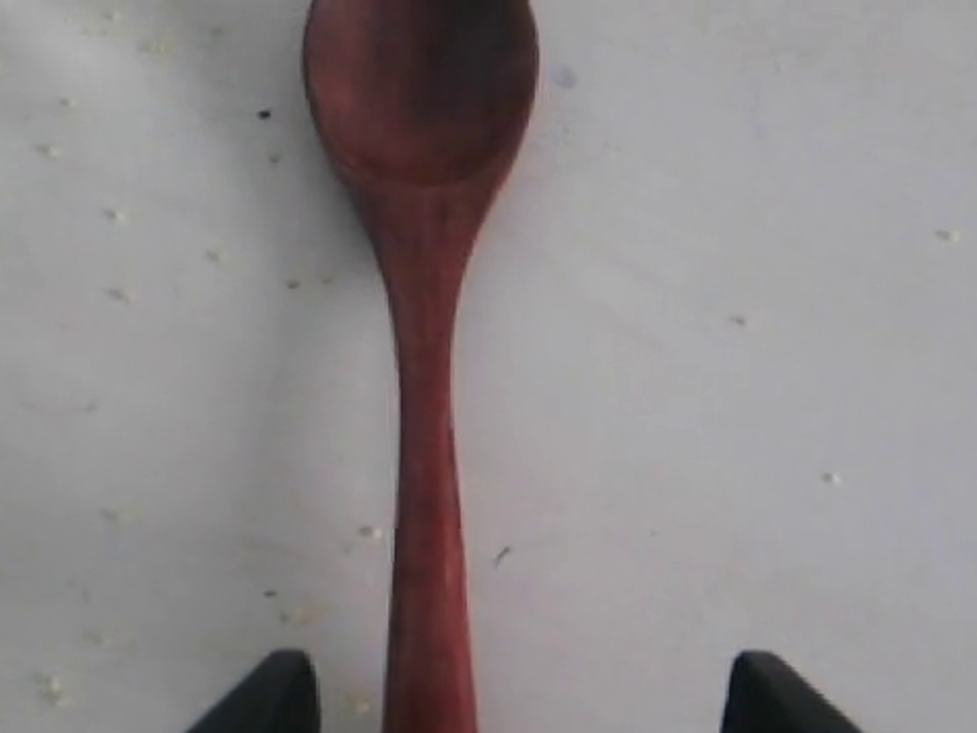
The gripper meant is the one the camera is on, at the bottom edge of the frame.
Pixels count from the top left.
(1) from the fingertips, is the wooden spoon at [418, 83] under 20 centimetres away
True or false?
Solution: True.
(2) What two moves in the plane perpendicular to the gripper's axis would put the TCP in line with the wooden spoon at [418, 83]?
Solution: Left: 1.8 centimetres; up: 7.0 centimetres.
